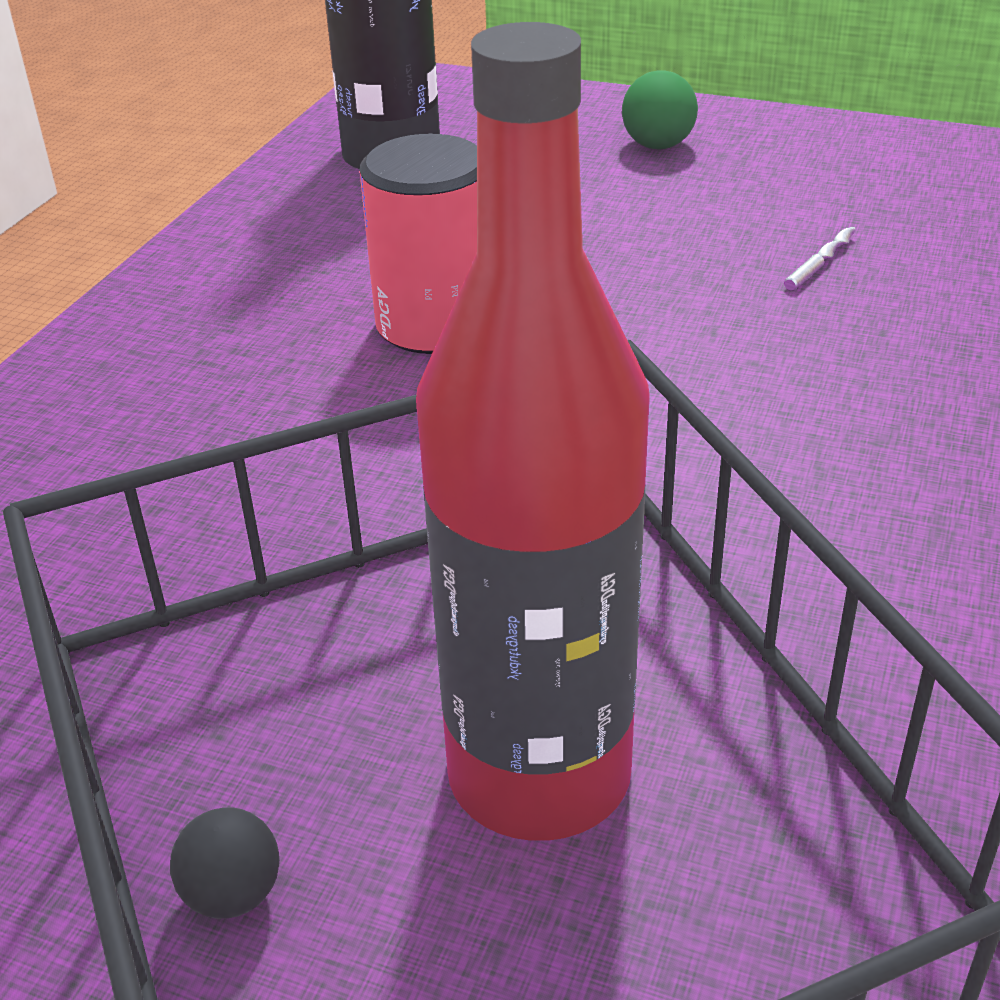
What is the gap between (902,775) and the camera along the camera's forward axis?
1.677ft

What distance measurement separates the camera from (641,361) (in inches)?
24.64

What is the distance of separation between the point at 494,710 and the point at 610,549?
82mm

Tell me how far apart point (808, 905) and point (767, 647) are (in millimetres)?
125

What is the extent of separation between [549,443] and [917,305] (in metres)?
0.50

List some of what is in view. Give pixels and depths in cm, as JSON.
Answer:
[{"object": "bottle", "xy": [534, 472], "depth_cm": 40.8}, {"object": "ball", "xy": [224, 863], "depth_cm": 47.6}]

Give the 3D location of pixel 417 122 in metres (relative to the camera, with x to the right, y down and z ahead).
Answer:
(-0.061, -0.277, 0.980)

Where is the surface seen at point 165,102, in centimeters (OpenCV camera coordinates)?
(-76.2, -90.6, 304.0)

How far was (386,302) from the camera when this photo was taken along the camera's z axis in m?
0.78

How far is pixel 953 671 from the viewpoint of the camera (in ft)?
1.53

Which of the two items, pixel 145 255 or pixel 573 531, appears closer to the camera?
pixel 573 531

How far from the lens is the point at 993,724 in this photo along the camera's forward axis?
1.467 ft

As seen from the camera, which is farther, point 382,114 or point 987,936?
point 382,114

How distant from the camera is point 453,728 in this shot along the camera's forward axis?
50.8cm

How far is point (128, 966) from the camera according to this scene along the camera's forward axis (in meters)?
0.39

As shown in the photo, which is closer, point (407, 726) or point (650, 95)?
point (407, 726)

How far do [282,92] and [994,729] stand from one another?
288.5 cm

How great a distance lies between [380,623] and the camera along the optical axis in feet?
2.03
